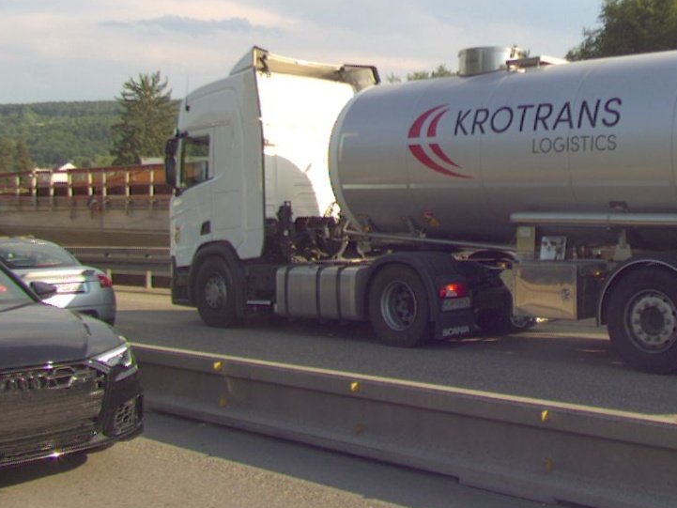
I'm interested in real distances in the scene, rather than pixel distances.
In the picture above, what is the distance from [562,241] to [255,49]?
5.64 metres

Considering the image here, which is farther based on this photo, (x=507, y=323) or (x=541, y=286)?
(x=507, y=323)

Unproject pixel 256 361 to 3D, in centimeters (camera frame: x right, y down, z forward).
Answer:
(-89, 115, 1068)

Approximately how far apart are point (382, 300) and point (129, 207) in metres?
25.7

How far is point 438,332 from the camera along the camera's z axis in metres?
10.9

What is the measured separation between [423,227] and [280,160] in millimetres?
2969

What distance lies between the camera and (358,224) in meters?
14.9

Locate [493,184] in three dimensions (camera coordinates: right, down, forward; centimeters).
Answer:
(173, -75, 1034)

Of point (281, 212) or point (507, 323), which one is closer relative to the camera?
point (507, 323)

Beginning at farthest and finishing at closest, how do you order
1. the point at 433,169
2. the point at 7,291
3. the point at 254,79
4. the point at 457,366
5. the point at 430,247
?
the point at 254,79 → the point at 430,247 → the point at 433,169 → the point at 457,366 → the point at 7,291

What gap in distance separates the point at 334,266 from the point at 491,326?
7.41 feet

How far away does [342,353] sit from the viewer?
11127mm

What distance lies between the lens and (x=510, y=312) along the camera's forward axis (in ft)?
39.2

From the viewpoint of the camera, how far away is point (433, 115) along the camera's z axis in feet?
36.3

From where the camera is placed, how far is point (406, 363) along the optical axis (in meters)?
10.0

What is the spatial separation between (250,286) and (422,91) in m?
3.83

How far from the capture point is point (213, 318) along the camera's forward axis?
1396cm

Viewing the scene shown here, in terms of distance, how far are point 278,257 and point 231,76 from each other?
8.87 ft

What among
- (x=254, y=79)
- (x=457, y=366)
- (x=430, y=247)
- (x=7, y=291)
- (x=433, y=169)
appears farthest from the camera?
(x=254, y=79)

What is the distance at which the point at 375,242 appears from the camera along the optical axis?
40.6ft

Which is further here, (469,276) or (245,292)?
(245,292)

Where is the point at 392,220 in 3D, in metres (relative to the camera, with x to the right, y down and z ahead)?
(0.70, -0.41, 11.87)

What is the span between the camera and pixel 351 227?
13.0m
